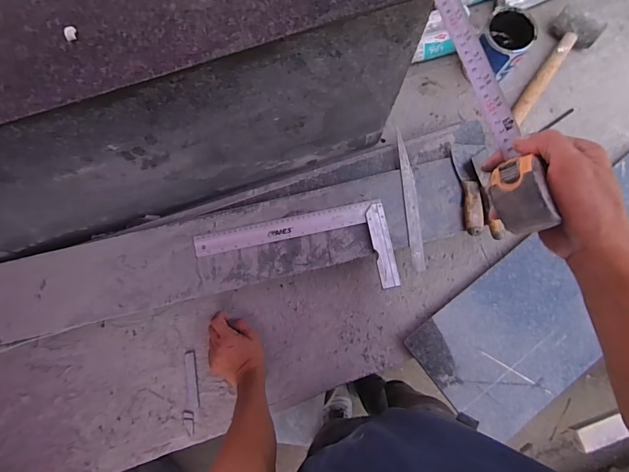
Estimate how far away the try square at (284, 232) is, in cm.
68.5
